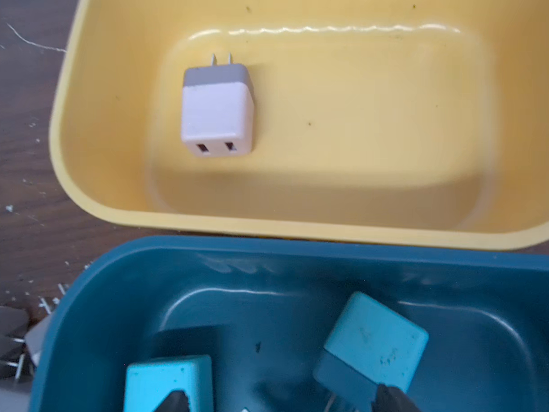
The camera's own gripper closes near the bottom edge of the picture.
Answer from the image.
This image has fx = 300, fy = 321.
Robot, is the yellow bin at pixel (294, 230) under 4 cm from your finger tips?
no
